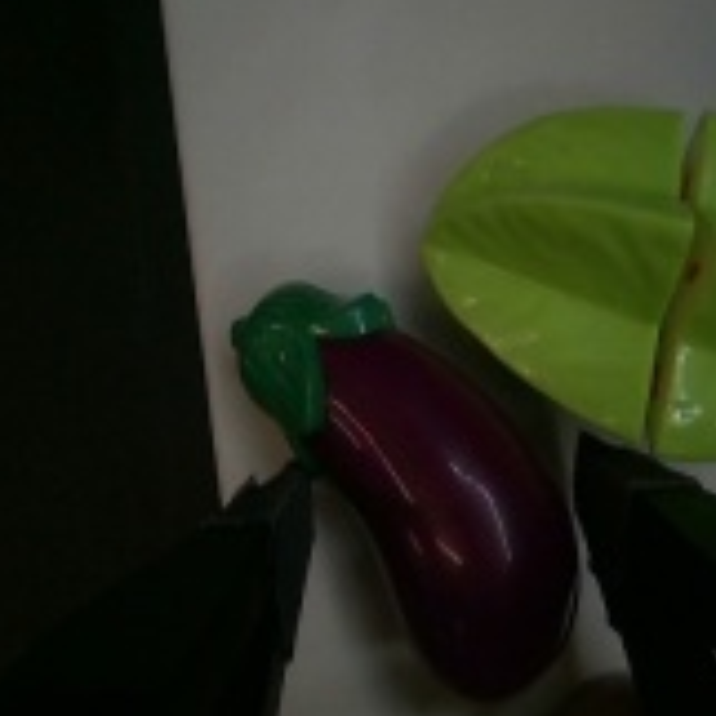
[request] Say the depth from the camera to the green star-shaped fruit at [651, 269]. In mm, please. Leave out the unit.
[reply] 119
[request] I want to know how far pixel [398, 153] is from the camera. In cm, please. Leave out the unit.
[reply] 15.3
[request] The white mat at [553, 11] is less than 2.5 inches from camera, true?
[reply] no
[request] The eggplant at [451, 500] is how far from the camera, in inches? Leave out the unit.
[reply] 4.9
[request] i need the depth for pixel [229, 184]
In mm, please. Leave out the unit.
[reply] 153
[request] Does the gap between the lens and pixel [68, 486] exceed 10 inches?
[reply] no
